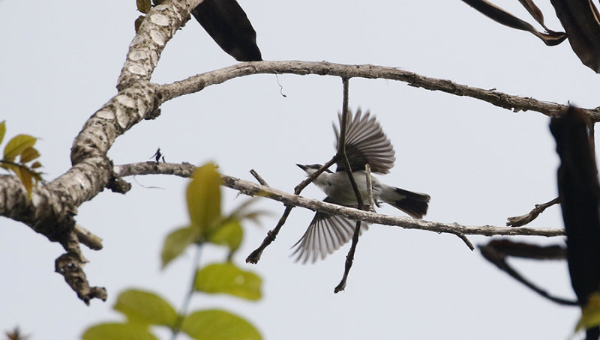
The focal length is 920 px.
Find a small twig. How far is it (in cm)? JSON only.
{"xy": [349, 259], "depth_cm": 101.4}
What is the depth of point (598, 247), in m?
0.428
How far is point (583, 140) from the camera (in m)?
0.429
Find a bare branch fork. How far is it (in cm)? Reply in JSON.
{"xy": [335, 210], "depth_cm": 90.5}
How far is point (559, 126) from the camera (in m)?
0.429
